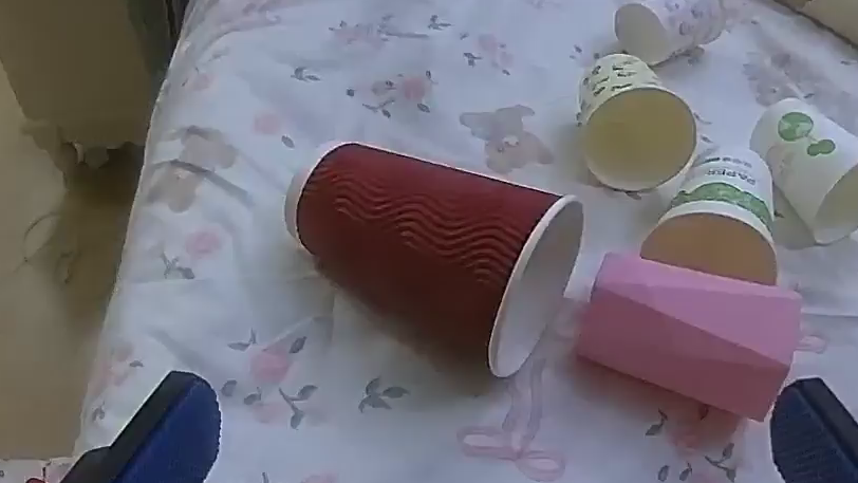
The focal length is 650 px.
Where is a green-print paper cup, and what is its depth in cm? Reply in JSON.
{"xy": [716, 220], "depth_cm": 30.0}
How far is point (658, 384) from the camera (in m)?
0.290
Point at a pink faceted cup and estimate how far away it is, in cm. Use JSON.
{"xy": [685, 336], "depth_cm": 27.2}
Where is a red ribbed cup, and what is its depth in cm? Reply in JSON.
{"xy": [431, 252], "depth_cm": 27.0}
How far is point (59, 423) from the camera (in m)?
0.691
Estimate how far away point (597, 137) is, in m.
0.373
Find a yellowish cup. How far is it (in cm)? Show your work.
Position in the image: (632, 125)
Opposite edges: (588, 167), (666, 89)
Apparent size = √((666 − 588)² + (167 − 89)²) = 110 px
Actual size ≈ 6.6 cm
Depth = focal length × actual size / apparent size = 650 × 6.6 / 110 = 39.0 cm
